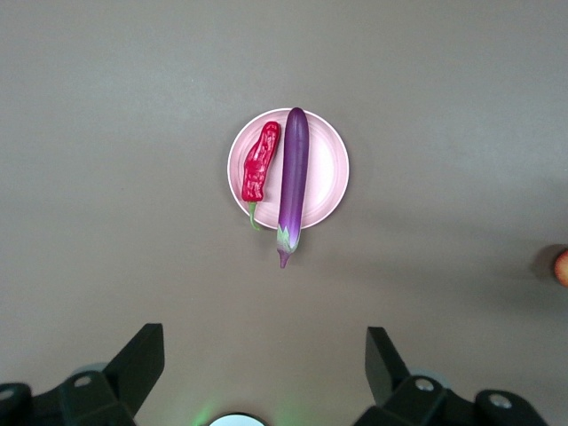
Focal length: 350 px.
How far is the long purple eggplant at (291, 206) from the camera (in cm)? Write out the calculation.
Physical size ≈ 24.3 cm
Edge pixels: (287, 262), (299, 108)
Size in pixels = √((299 − 287)² + (262 − 108)²) = 154 px
Depth = focal length × physical size ÷ size in pixels = 350 × 24.3 ÷ 154 = 55.2 cm
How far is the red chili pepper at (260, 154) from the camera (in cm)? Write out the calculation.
Physical size ≈ 14.4 cm
Edge pixels: (249, 209), (268, 121)
Size in pixels = √((268 − 249)² + (209 − 121)²) = 90 px
Depth = focal length × physical size ÷ size in pixels = 350 × 14.4 ÷ 90 = 56.0 cm
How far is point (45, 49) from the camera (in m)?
0.56
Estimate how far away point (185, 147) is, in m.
0.58
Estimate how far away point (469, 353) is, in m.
0.63
